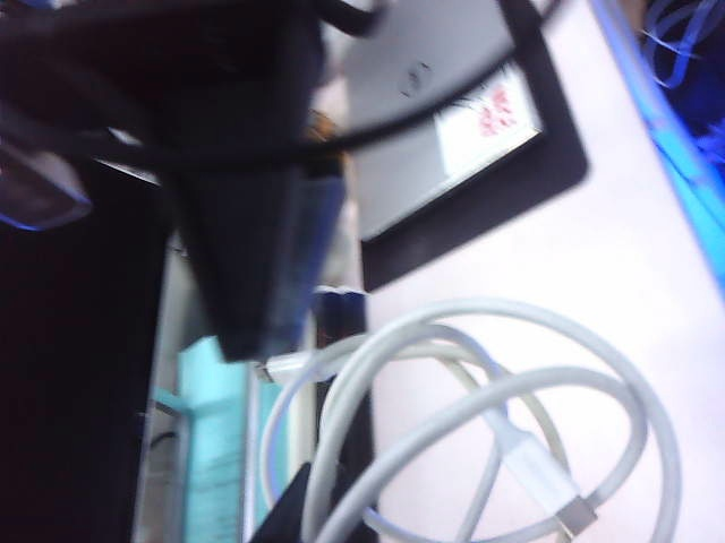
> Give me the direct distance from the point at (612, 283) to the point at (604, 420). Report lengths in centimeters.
9.9 centimeters
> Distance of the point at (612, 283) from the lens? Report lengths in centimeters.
I'd say 38.1 centimeters.
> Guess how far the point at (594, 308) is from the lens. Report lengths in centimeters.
The depth is 38.5 centimeters.
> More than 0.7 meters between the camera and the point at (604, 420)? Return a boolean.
False
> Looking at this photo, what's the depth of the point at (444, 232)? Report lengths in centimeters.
It's roughly 51.6 centimeters from the lens.
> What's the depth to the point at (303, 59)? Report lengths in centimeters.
Maybe 11.8 centimeters.
